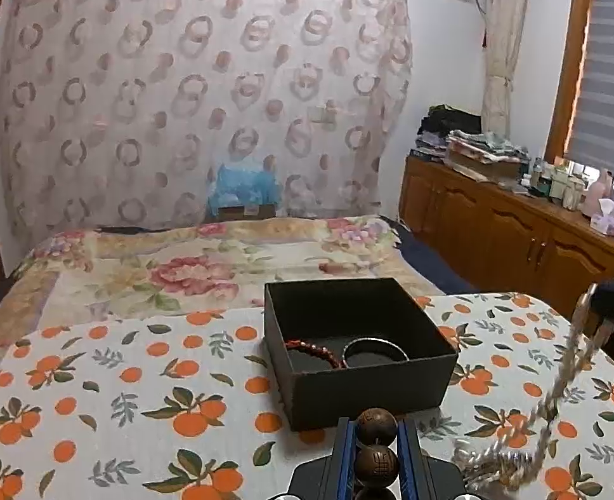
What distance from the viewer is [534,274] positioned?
4.730 ft

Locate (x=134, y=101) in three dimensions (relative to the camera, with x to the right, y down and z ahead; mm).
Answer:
(-918, -809, 1814)

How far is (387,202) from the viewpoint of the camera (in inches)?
96.92

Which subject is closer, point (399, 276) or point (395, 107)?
point (399, 276)

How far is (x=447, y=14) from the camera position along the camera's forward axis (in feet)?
6.768

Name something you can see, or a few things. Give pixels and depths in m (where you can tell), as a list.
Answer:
- pearl strand (552,403)
- red bead bracelet (314,353)
- dark bangle (375,349)
- orange-print cloth (124,409): 0.269 m
- black box (372,390): 0.260 m

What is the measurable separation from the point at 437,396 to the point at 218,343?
20.5cm

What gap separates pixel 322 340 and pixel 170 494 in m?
0.209

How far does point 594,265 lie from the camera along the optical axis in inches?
45.51

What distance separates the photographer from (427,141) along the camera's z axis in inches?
88.45

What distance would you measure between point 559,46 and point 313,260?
5.970 feet

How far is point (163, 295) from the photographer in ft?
3.303

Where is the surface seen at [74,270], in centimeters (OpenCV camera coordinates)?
(-74.7, 2.5, 109.2)

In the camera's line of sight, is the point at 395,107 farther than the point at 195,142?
Yes

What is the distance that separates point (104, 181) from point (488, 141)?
77.39 inches

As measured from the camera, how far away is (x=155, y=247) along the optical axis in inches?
51.69

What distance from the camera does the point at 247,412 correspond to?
278mm

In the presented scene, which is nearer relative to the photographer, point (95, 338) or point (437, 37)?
point (95, 338)
